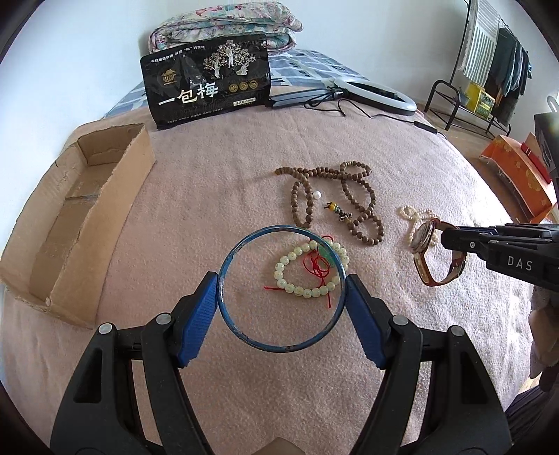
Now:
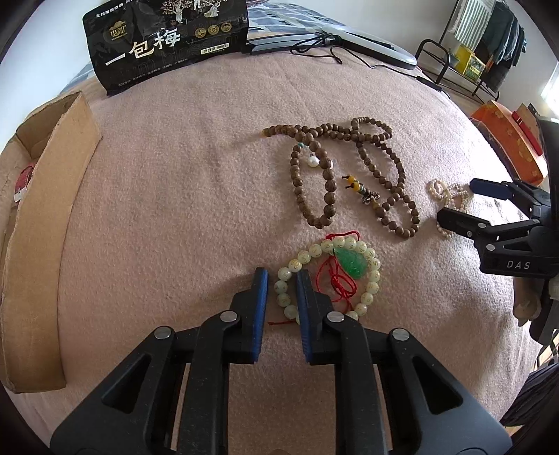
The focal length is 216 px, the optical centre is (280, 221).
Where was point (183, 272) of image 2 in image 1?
[215, 251]
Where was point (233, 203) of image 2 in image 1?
[252, 214]
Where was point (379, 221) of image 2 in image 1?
[350, 232]
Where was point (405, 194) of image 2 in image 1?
[373, 215]
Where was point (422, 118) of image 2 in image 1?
[407, 159]
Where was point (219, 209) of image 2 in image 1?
[242, 217]
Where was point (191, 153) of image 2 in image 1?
[226, 182]
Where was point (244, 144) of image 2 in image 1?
[262, 179]
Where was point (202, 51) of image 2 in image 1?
[234, 103]
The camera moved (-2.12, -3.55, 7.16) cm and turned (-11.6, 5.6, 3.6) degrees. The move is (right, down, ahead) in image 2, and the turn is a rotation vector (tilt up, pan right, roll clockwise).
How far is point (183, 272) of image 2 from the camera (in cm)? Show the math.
Match in image 1: (215, 251)
Lens distortion: too large to triangulate
Estimated depth ≈ 11.4 cm
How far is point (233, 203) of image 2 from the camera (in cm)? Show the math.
Match in image 1: (252, 214)
Lens distortion: small
Corrected for the turn = (252, 214) rotated by (11.6, -5.6, -3.6) degrees = (227, 171)
Shift in y = 171 - 203 = -32 px
Pixels from centre = 171 - 221 = -50 px
Depth = (focal length × move down - pixels from centre × move ahead) / shift = (216 × (-3.55) - (-50) × 7.16) / (-32) = (-766.8 - (-358)) / (-32) = -408.8 / (-32) = 12.8 cm
